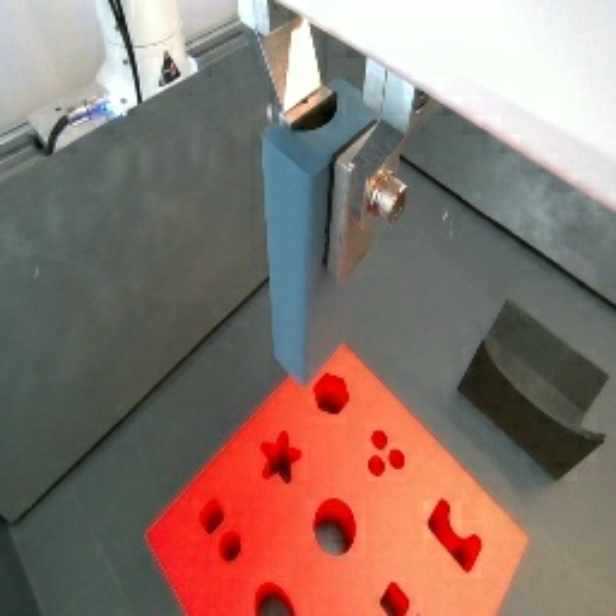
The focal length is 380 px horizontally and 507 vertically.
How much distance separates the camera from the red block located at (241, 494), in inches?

12.9 in

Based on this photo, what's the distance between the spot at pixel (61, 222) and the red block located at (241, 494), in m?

0.225 m

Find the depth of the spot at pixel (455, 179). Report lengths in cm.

60.0 cm

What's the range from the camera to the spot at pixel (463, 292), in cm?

50.8 cm

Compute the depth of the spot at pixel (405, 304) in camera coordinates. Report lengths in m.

0.496 m

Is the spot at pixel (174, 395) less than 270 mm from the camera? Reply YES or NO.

NO

